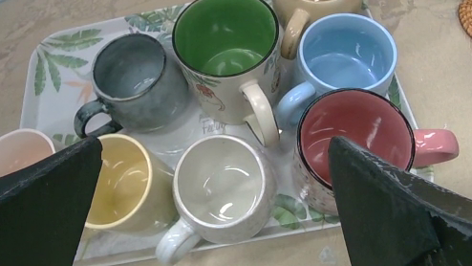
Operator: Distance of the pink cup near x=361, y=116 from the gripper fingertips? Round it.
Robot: roughly 21 cm
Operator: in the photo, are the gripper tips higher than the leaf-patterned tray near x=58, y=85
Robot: No.
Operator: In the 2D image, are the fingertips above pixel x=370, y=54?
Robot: No.
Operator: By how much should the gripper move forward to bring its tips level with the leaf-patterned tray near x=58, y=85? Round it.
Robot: Roughly 25 cm.
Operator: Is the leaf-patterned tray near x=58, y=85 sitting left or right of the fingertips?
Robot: Left, judging by the image.
